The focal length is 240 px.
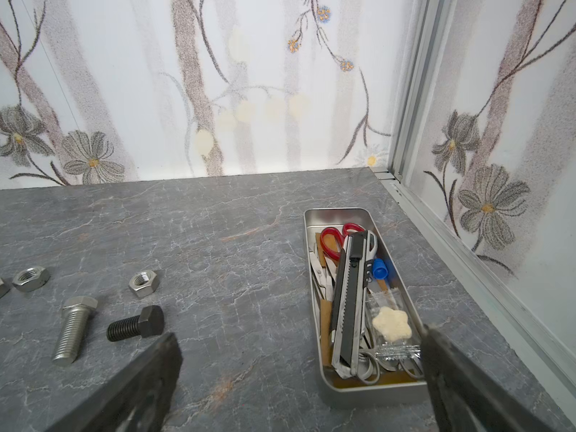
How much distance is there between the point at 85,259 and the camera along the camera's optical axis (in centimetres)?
30.8

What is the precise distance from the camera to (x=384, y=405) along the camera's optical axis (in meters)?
0.179

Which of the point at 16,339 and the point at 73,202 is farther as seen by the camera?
the point at 73,202

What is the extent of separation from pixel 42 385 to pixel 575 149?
0.506 metres

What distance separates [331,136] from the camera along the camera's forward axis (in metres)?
0.491

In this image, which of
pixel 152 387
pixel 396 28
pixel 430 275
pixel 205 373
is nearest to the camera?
pixel 152 387

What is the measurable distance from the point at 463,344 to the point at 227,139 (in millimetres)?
449

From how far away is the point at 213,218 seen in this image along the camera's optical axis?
36.5cm

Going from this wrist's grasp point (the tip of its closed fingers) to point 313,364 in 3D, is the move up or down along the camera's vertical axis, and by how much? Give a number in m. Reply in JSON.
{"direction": "down", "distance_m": 0.067}

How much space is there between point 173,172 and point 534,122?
55.5cm

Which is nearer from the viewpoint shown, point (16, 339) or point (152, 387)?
point (152, 387)

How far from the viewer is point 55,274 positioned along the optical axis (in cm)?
29.1

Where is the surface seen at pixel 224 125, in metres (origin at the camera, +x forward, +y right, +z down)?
(0.461, -0.117, -0.160)

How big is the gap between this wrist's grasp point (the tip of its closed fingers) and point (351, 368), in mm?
116

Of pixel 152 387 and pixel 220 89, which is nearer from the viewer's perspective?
pixel 152 387

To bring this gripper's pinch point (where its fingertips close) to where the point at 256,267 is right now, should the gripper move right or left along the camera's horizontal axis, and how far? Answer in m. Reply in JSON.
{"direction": "left", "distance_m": 0.039}

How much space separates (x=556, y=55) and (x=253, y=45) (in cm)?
38.9

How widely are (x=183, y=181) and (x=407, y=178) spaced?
17.30 inches

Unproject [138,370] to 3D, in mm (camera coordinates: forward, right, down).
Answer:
(80, -47, 45)

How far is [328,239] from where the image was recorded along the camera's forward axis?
0.313 metres

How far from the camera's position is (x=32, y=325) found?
244 millimetres

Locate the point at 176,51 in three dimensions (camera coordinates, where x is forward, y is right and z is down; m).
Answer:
(0.397, -0.181, -0.251)

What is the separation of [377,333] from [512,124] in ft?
0.946

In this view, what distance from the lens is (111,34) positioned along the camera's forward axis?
0.379 metres

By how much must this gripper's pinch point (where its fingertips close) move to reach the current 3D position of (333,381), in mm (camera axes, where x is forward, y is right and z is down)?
(87, 30, 67)

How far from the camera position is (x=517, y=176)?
28.1cm

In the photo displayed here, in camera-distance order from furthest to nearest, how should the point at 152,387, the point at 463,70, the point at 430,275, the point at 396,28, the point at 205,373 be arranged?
the point at 396,28, the point at 463,70, the point at 430,275, the point at 205,373, the point at 152,387
